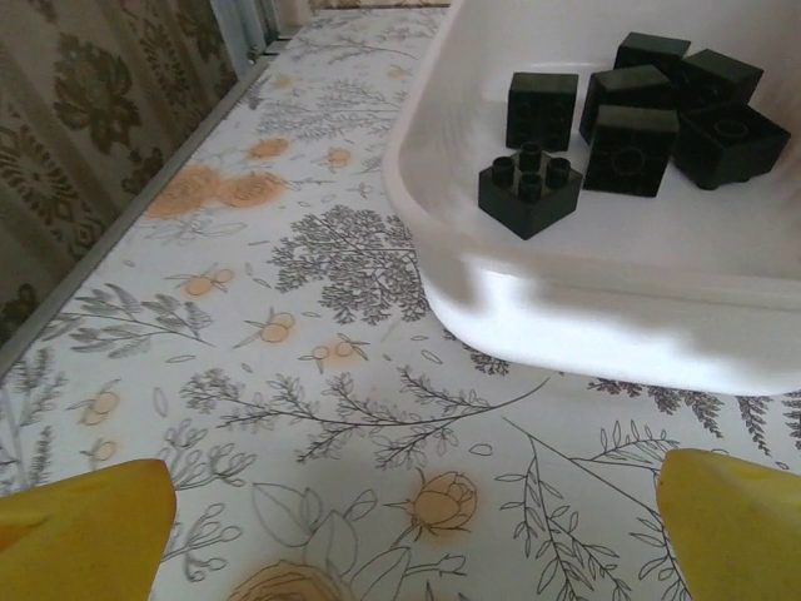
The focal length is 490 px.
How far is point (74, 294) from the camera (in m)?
0.22
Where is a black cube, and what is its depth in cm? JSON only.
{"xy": [541, 107], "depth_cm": 23.2}
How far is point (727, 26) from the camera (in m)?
0.26
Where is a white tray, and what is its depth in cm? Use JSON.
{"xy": [671, 288], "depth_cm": 11.0}
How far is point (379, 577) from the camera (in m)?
0.13
